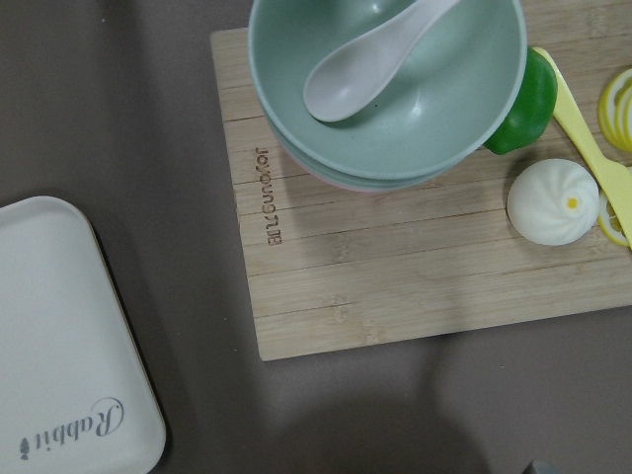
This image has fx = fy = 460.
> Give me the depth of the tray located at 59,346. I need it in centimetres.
34.9 centimetres.
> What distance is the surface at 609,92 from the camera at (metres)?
0.323 metres.
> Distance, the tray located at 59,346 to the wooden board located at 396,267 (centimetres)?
26.2 centimetres.
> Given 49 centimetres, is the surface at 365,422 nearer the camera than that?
Yes.
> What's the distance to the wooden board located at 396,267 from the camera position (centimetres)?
33.2 centimetres.
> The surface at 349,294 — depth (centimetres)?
33.3 centimetres.
